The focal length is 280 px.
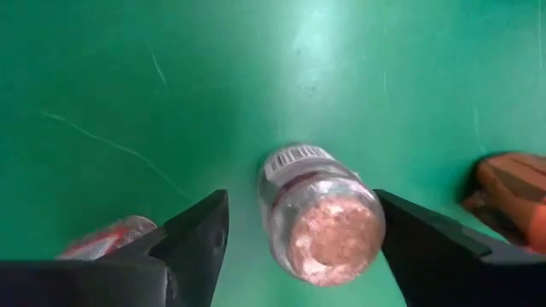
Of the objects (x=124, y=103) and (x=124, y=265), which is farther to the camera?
(x=124, y=103)

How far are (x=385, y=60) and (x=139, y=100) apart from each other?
108 mm

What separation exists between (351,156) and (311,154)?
2.7 cm

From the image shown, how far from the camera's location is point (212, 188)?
0.420ft

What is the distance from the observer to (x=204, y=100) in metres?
0.118

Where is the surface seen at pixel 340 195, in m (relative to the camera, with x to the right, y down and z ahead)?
(0.020, 0.013, 0.087)

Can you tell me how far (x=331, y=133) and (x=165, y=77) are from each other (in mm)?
76

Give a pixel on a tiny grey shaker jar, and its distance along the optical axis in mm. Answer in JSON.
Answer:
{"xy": [328, 229], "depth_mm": 86}

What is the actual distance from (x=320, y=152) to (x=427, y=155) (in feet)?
0.193

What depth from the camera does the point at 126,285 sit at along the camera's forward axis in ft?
0.162

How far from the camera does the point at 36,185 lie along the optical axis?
117 mm

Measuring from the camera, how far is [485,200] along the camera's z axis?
135 millimetres

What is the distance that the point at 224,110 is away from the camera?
0.120m

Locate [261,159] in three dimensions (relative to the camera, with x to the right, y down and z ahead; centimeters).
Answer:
(-0.7, 0.2, 12.7)

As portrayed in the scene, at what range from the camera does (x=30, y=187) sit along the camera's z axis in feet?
0.384

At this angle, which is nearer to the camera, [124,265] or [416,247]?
[124,265]

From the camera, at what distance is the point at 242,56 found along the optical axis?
0.116 meters

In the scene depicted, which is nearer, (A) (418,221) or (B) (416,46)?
(A) (418,221)
